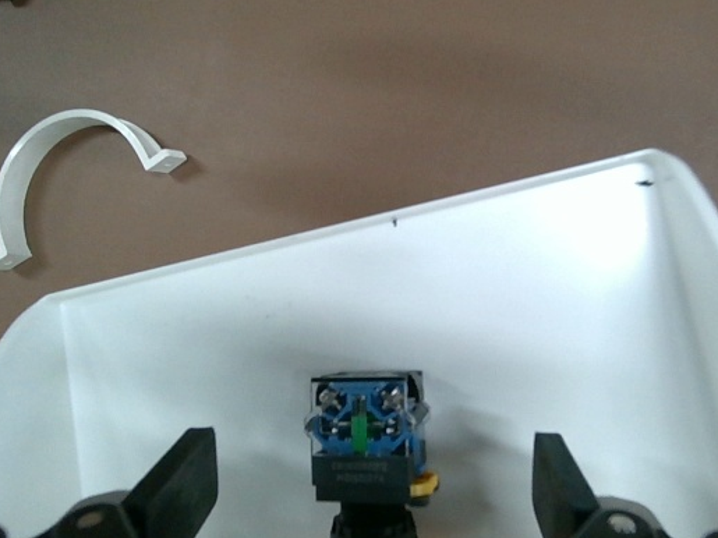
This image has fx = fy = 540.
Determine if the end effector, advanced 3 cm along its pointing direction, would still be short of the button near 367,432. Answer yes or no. No.
